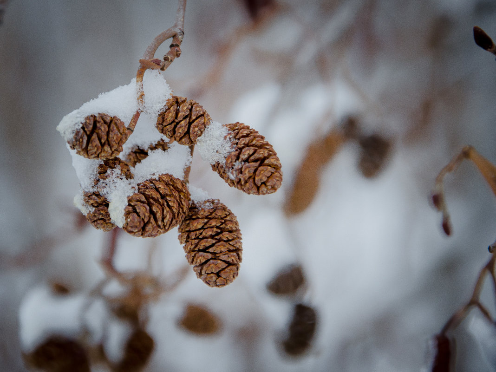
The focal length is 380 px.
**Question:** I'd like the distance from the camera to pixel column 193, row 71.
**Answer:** Approximately 0.101 metres.

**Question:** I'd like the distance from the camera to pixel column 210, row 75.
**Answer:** Approximately 0.103 metres.

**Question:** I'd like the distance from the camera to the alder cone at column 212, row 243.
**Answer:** Approximately 0.071 metres.

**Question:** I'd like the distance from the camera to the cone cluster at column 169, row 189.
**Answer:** Approximately 0.069 metres.

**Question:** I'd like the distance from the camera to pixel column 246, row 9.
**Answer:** Approximately 0.098 metres.

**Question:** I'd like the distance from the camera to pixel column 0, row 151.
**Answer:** Approximately 0.100 metres.

